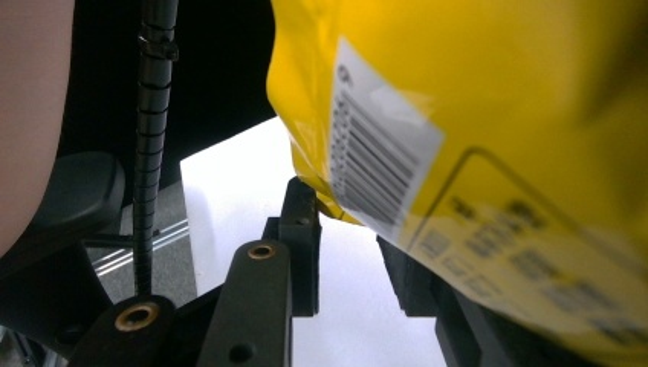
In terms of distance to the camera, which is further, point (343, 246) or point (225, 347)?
point (343, 246)

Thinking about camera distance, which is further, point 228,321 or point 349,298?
point 349,298

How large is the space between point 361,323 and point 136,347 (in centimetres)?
17.3

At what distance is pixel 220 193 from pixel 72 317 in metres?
0.17

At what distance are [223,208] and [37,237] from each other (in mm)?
131

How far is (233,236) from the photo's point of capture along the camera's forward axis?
27.8cm

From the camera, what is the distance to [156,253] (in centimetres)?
114.8

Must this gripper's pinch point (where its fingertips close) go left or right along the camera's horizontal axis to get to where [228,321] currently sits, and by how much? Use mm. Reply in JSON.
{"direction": "left", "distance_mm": 25}

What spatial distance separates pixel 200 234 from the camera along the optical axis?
0.29m

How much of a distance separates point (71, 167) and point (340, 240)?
0.21m

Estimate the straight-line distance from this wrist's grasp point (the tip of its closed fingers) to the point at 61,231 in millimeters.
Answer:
199

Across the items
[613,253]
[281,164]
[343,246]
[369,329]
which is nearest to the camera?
[613,253]

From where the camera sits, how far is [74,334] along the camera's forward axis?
0.979ft

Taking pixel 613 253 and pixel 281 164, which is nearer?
pixel 613 253

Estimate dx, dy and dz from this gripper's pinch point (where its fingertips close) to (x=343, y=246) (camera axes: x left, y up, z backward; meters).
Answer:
(-0.006, -0.041, -0.133)

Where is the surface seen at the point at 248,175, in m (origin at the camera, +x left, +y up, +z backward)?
(0.072, 0.008, -0.321)

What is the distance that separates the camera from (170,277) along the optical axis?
1.07 m

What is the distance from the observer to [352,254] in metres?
0.24

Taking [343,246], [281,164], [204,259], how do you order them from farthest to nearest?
[281,164] → [204,259] → [343,246]

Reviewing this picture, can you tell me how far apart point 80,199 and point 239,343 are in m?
0.23

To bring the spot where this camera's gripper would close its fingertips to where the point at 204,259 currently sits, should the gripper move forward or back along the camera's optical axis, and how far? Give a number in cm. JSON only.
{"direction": "forward", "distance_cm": 15.7}

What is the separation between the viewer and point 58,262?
25.7cm

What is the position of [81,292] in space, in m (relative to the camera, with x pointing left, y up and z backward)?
(0.210, -0.095, -0.286)

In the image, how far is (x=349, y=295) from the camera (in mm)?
220

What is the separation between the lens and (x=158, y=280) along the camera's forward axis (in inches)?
42.07

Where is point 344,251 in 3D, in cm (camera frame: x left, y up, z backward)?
(-1.5, -5.0, -24.3)

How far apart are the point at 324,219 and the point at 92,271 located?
8.36 inches
